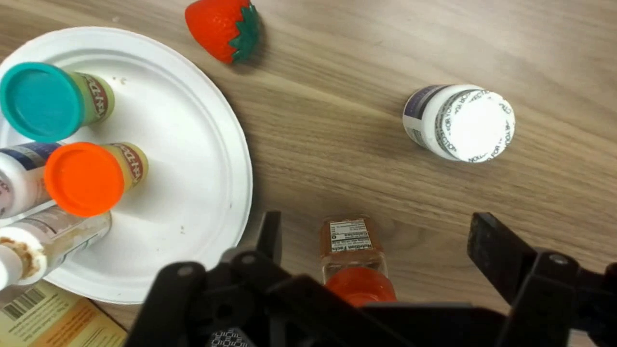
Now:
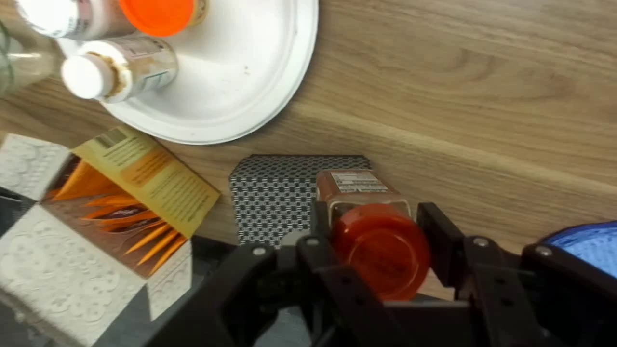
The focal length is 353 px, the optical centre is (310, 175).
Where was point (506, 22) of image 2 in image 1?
[432, 199]
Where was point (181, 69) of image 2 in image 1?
[116, 224]
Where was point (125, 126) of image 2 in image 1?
[45, 283]
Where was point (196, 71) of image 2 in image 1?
[131, 226]
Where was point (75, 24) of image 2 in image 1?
out of view
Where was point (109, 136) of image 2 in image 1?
[22, 301]
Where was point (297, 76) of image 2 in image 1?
[231, 244]
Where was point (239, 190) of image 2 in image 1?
out of view
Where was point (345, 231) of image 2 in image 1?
moved
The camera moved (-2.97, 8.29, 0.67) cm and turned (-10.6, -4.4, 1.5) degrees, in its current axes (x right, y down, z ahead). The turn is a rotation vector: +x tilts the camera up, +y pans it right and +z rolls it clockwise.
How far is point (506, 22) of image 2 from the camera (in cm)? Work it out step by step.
Same point in image 1: (432, 199)
Lens distortion: small
With the camera's turn undone = (432, 199) rotated by (10.6, 4.4, -1.5) degrees = (464, 129)
Parallax in y = 129 - 22 = 107 px
Pixels from centre = 129 - 175 = -46 px
Depth = (focal length * move down - pixels from centre * move ahead) / parallax = (353 * 8.29 - (-46) * 0.67) / 107 = (2926.37 - (-30.82)) / 107 = 2957.19 / 107 = 27.6 cm
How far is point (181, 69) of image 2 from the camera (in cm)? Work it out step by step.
Same point in image 1: (116, 224)
Lens distortion: small
With the camera's turn undone = (116, 224) rotated by (10.6, 4.4, -1.5) degrees = (152, 162)
Parallax in y = 162 - 69 = 93 px
Pixels from centre = 162 - 175 = -13 px
Depth = (focal length * move down - pixels from centre * move ahead) / parallax = (353 * 8.29 - (-13) * 0.67) / 93 = (2926.37 - (-8.71)) / 93 = 2935.08 / 93 = 31.6 cm
